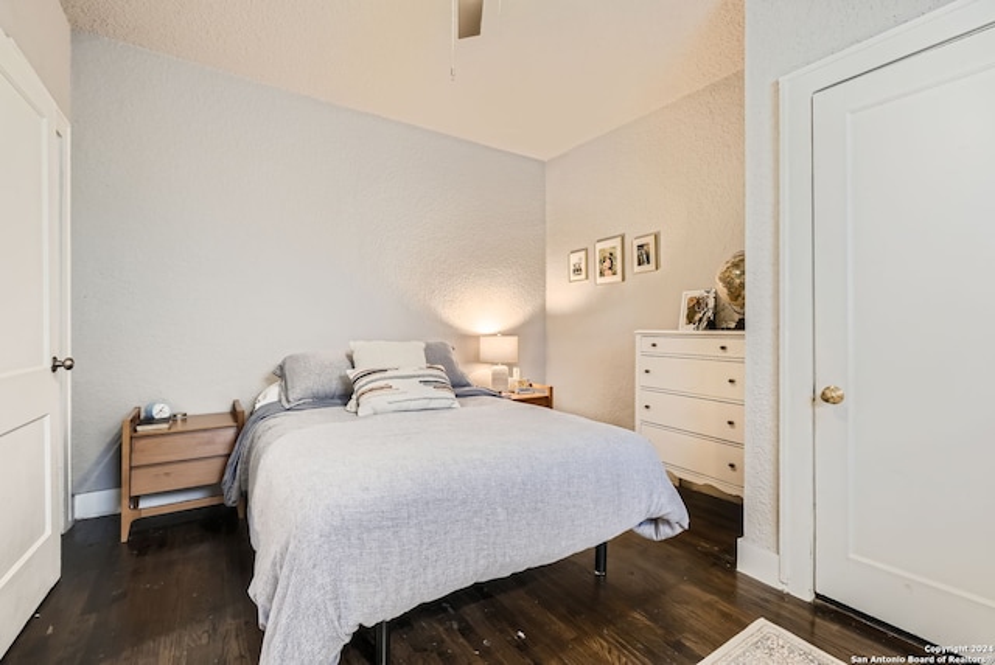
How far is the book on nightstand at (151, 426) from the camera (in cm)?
244.8
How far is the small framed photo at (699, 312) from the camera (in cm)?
298.8
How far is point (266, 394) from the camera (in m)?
2.748
